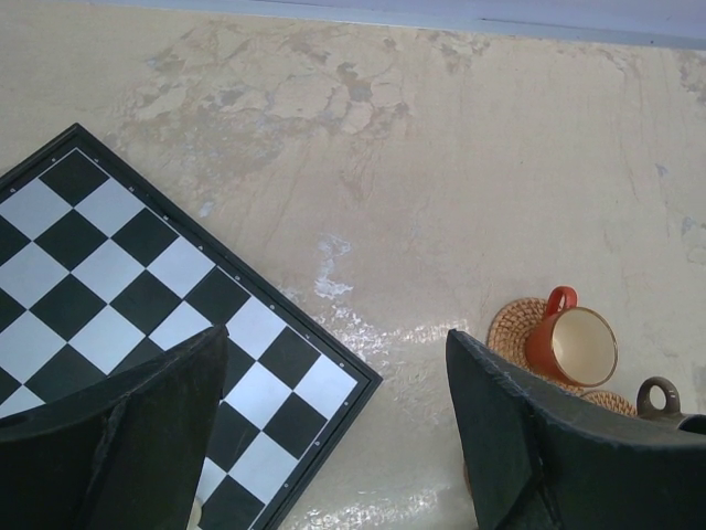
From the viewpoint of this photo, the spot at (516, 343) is 39.5 cm away.
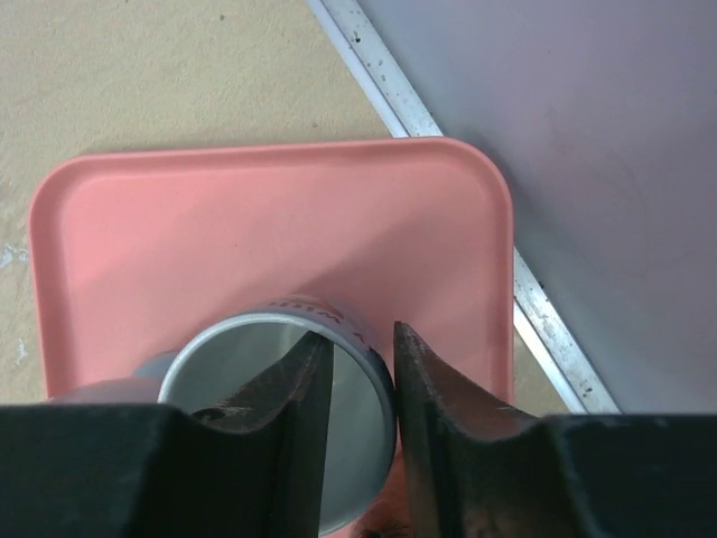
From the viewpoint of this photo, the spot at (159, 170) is 20.5 cm away.
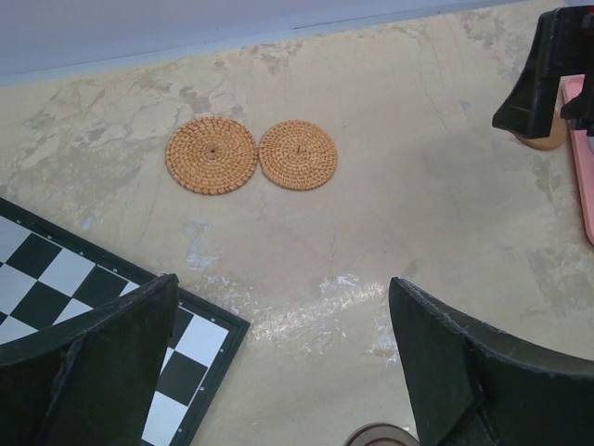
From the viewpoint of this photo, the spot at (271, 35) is 52.3 cm away.
